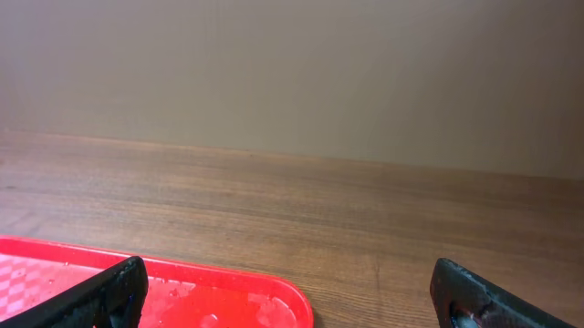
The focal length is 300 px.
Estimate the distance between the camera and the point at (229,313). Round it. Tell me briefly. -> 28cm, roughly.
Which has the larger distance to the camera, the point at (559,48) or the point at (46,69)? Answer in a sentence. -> The point at (46,69) lies farther out.
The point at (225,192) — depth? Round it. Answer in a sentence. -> The point at (225,192) sits about 48cm away.
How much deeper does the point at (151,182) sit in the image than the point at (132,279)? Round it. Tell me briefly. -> 42cm more distance.
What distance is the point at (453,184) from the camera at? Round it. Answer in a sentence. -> That's 54cm.
